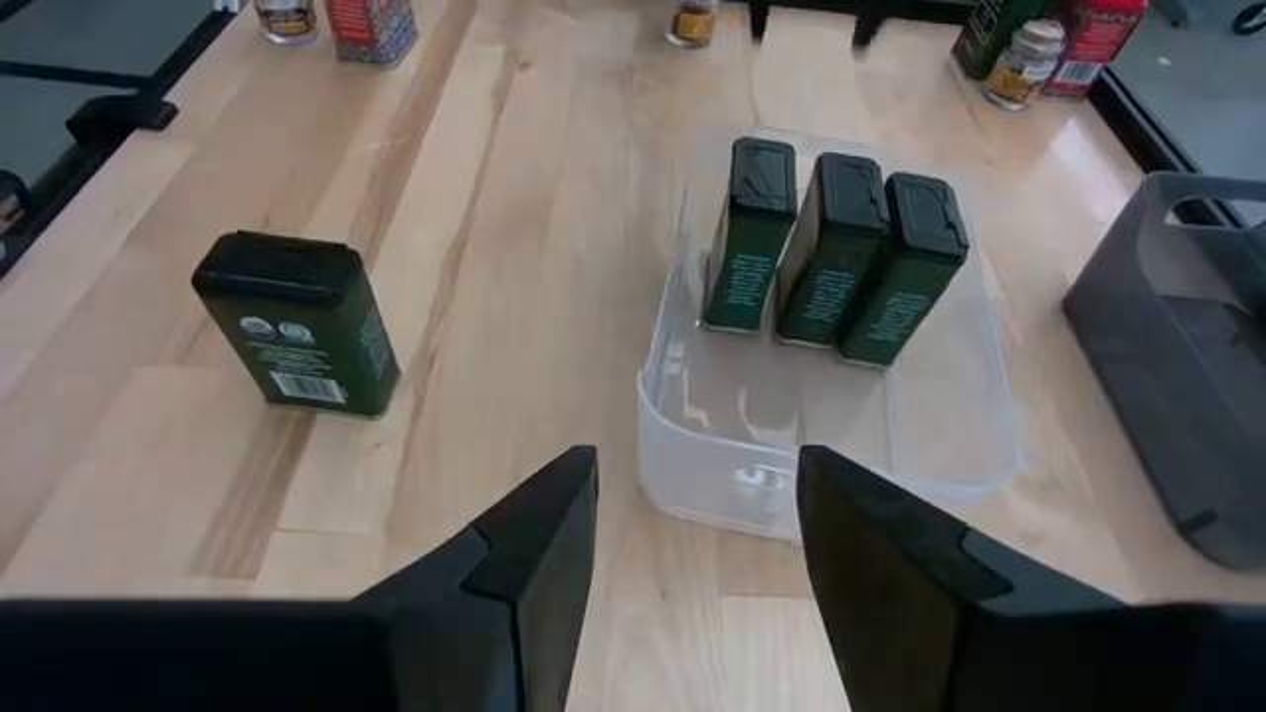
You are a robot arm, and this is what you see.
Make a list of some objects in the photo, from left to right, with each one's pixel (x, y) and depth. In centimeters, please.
1. green spice tin: [303, 319]; 24.5 cm
2. clear plastic bin: [724, 418]; 31.7 cm
3. green spice tin: [758, 216]; 28.6 cm
4. green spice tin: [843, 222]; 28.4 cm
5. green spice tin: [930, 246]; 28.0 cm
6. glass spice jar: [1035, 50]; 49.2 cm
7. gray plastic basket: [1170, 317]; 30.2 cm

